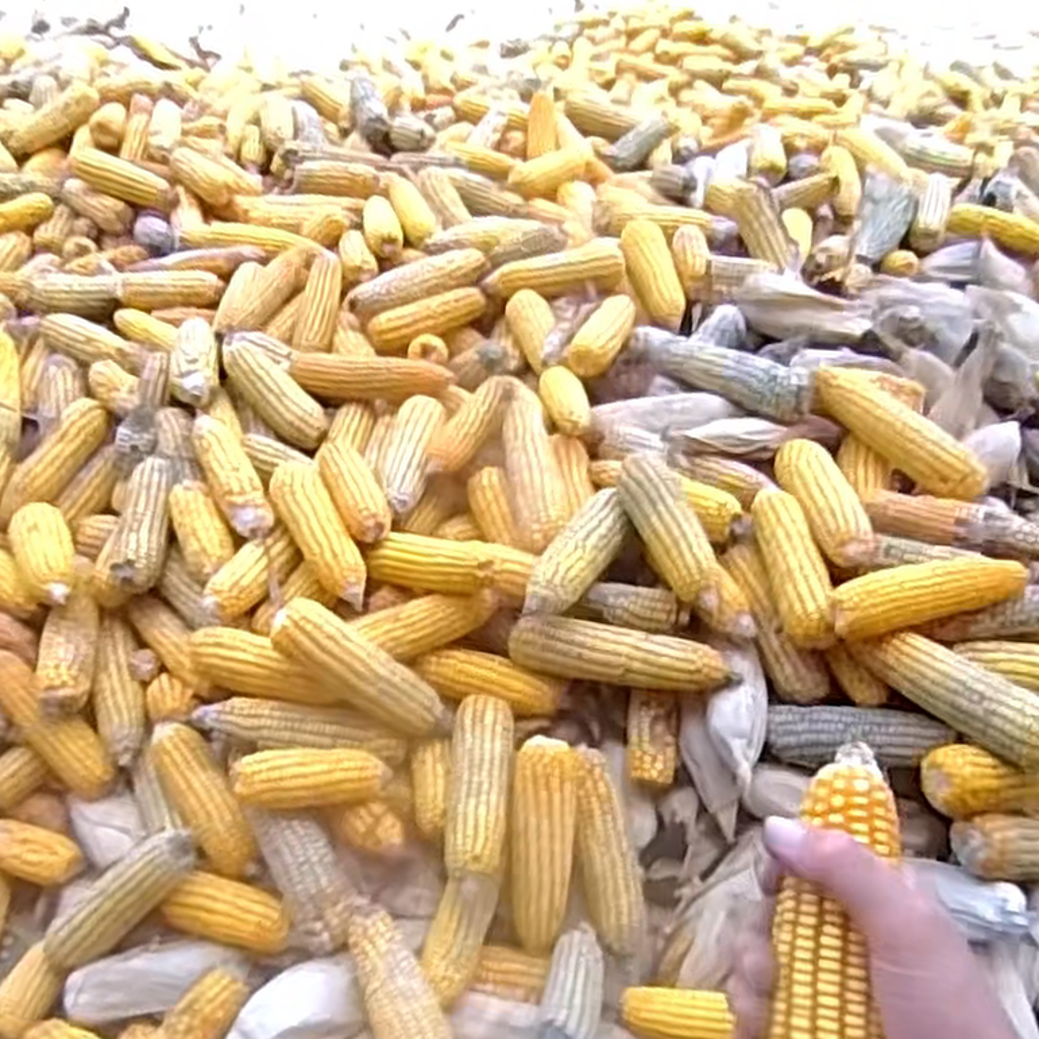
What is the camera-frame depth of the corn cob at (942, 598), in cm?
84.2
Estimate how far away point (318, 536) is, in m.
0.941
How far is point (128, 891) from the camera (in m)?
0.840
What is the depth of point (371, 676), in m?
0.851
